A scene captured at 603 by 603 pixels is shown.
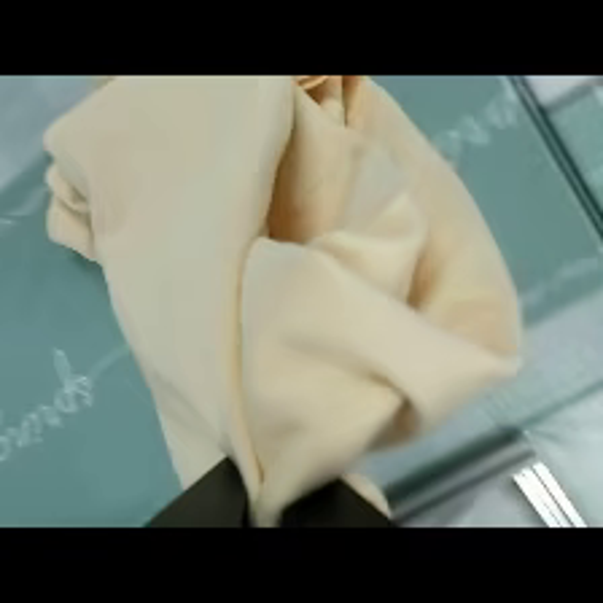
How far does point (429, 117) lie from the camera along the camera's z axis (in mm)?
360

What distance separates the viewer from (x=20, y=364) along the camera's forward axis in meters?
0.439

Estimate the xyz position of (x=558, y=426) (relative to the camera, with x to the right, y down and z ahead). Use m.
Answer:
(0.189, 0.059, 0.395)

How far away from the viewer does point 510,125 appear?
13.97 inches

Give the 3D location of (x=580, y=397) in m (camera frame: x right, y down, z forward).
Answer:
(0.199, 0.039, 0.388)

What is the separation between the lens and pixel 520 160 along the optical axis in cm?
35.8

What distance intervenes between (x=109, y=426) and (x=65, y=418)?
32 millimetres

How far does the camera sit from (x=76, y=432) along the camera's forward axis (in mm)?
444

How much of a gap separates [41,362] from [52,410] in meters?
0.036

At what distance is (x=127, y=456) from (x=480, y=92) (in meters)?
0.328

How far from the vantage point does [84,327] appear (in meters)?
0.424

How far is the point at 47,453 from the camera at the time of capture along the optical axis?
0.451m

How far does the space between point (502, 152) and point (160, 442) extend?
0.949 ft

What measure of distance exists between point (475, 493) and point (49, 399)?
302 millimetres

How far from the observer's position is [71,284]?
1.369 ft

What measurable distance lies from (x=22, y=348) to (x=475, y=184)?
0.319 metres

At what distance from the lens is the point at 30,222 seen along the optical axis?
411 millimetres

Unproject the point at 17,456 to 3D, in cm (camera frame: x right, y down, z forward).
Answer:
(-17.9, 8.9, 45.4)
